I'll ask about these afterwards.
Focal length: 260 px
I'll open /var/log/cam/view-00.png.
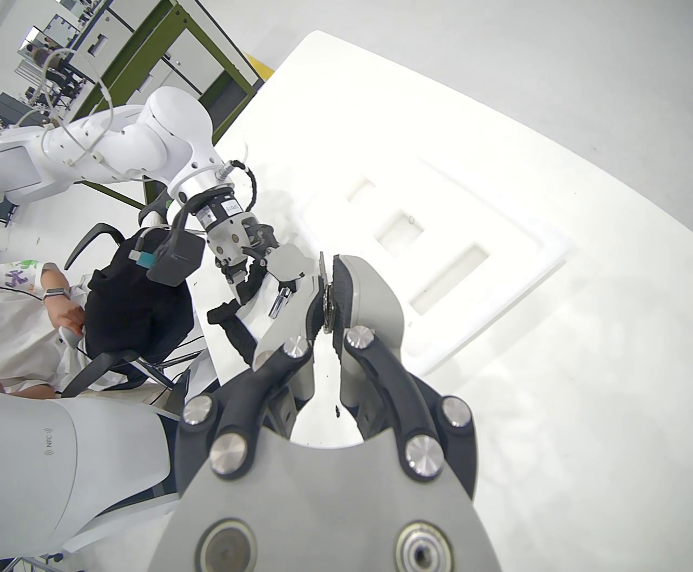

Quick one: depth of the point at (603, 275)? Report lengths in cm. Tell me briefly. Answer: Roughly 24.4 cm from the viewpoint.
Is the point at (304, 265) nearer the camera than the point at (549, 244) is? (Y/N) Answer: N
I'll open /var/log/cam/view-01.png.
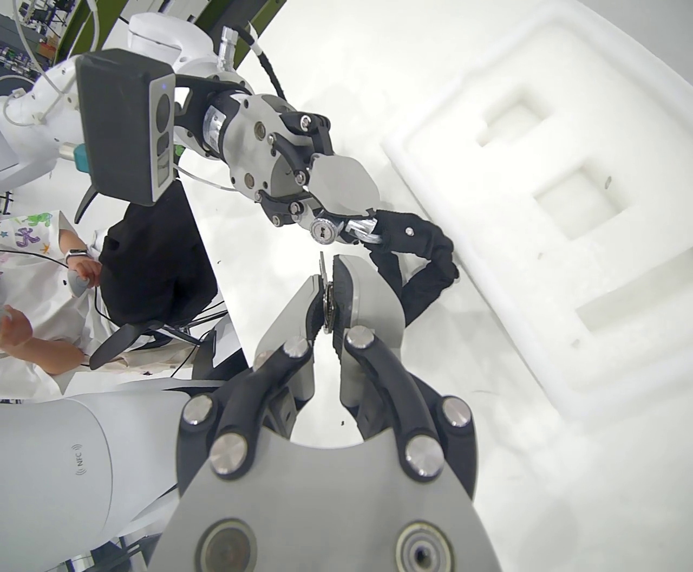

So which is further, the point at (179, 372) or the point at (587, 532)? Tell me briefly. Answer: The point at (179, 372) is more distant.
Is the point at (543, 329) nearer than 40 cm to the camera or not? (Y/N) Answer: Y
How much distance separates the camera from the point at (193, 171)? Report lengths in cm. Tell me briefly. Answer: The camera is 53.5 cm from the point at (193, 171).
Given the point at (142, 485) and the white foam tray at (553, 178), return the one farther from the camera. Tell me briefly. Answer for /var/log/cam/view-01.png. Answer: The point at (142, 485), it's more distant.
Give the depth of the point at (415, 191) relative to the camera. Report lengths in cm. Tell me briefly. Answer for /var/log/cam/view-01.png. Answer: Somewhere near 26.3 cm.
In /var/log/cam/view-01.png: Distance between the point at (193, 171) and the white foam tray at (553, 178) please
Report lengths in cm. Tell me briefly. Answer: Looks like 60.0 cm.
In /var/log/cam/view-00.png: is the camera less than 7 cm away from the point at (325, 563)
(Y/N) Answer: Y
